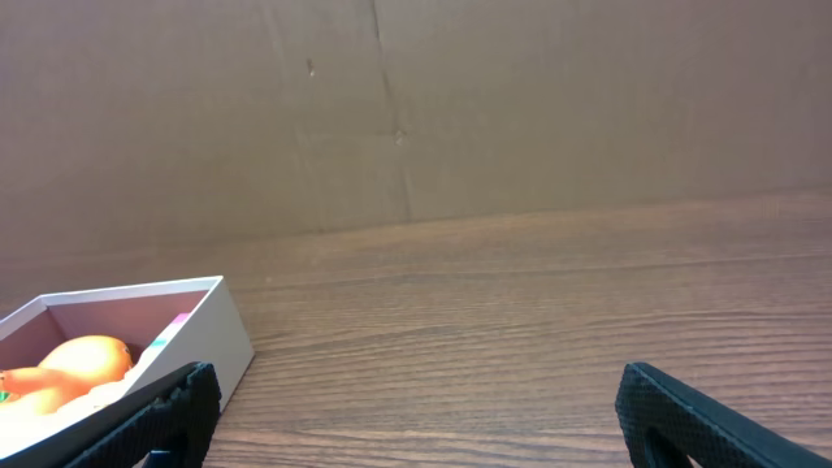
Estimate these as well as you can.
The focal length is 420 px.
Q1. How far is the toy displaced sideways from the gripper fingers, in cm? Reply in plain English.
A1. Close to 27.7 cm to the left.

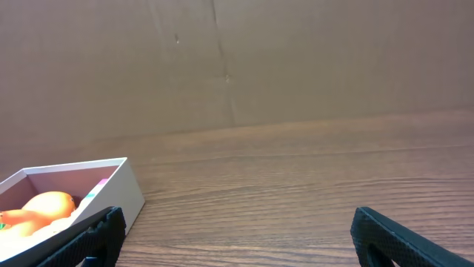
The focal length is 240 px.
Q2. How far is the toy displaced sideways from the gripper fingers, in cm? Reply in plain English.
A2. Close to 27.7 cm to the left.

